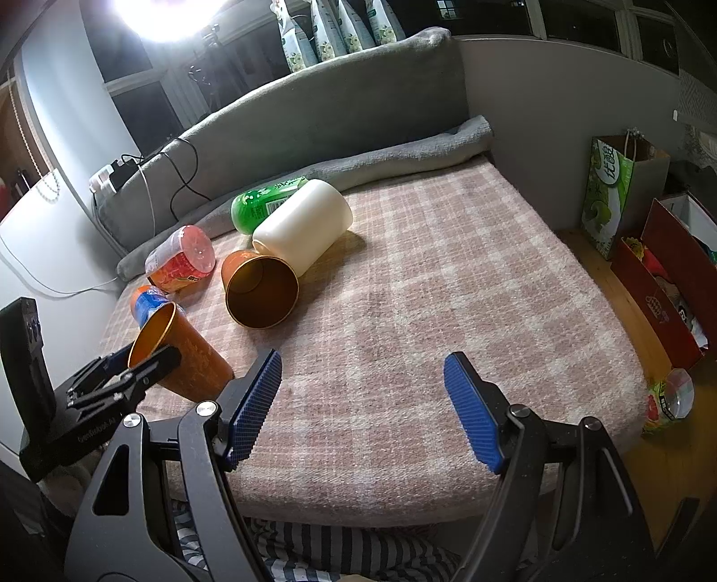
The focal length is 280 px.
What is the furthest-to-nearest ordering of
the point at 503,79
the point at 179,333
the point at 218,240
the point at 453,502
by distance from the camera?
the point at 218,240
the point at 503,79
the point at 179,333
the point at 453,502

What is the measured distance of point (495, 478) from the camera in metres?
0.123

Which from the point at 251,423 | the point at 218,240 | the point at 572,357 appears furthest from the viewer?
the point at 218,240

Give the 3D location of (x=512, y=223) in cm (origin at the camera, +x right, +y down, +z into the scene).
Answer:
(16.0, -6.3, 25.5)

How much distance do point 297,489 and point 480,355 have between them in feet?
0.538

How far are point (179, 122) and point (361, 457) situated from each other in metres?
1.375

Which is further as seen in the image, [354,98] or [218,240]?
[218,240]

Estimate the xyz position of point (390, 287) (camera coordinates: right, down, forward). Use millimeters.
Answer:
(28, 4, 253)

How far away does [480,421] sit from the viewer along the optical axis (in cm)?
7.6

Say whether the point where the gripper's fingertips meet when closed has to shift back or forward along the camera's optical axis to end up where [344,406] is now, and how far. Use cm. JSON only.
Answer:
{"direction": "forward", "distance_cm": 6.0}

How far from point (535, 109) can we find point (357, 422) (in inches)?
20.66

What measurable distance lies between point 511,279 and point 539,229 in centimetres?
7.5

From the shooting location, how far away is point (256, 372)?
95mm

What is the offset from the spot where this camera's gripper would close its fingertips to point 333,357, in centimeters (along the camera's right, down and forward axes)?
(-2.3, 2.4, 9.2)

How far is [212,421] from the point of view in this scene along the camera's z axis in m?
0.067

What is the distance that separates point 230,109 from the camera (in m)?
0.348

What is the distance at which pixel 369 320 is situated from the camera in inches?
9.15

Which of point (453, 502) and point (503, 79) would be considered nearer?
point (453, 502)

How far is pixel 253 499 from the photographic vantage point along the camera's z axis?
0.152 m

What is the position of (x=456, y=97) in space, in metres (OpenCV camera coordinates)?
(0.151, -0.290, 0.342)

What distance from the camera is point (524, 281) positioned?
0.673ft

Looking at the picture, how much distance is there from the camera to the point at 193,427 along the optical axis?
6.2 centimetres

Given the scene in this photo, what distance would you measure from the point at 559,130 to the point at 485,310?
0.436 meters

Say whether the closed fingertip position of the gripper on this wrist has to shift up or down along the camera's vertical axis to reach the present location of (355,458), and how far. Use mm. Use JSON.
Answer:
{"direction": "down", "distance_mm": 82}

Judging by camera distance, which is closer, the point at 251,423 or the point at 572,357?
the point at 251,423

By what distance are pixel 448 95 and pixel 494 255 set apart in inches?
11.23

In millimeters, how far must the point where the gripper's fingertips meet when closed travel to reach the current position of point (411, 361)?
79
